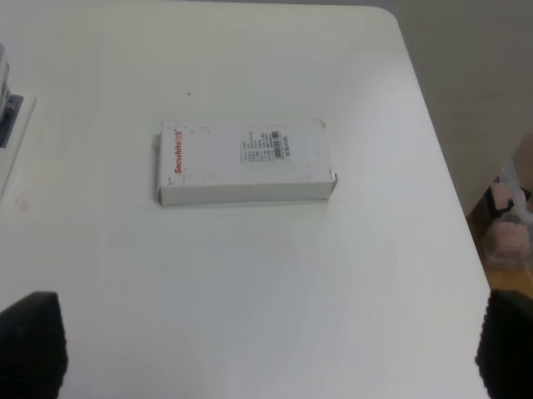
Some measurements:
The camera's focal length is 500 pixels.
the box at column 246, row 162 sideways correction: left by 0.8 inches
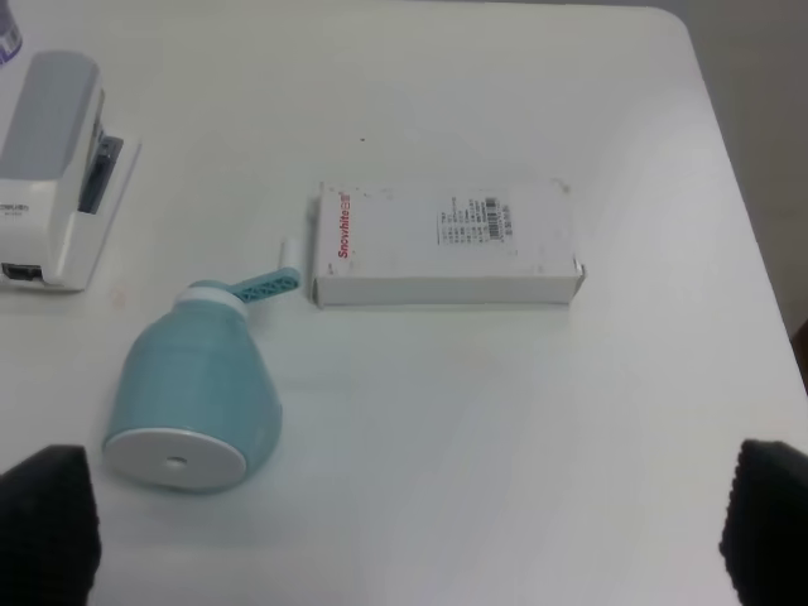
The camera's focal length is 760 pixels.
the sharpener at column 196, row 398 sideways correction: left by 3.5 inches
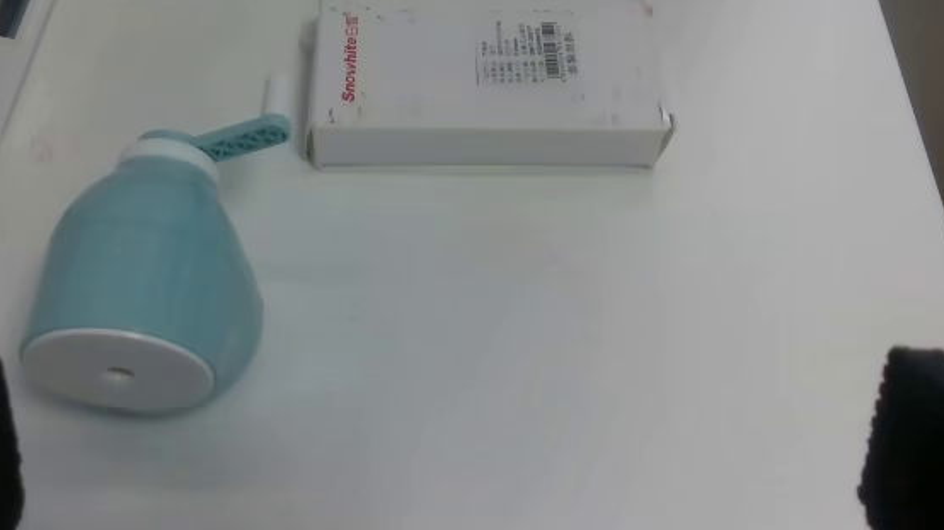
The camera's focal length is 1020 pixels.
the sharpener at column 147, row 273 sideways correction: left by 3.6 inches
